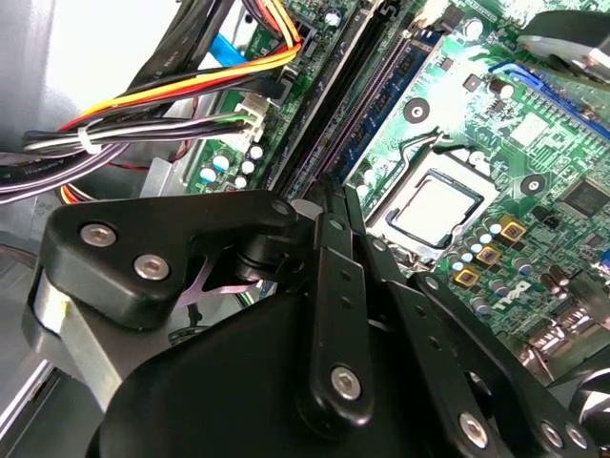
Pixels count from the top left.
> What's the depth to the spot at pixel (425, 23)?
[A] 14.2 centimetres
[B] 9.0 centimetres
[A] 14.2 centimetres
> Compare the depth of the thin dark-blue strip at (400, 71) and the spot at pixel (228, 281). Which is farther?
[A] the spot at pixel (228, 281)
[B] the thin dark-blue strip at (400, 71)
[B] the thin dark-blue strip at (400, 71)
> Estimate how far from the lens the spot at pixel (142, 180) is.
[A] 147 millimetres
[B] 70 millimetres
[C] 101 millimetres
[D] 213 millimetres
[D] 213 millimetres
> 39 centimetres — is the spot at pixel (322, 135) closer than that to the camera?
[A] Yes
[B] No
[A] Yes
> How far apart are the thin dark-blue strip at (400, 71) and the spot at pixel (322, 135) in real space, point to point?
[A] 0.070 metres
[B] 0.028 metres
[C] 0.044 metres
[C] 0.044 metres
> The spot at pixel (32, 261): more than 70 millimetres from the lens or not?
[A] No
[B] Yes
[B] Yes
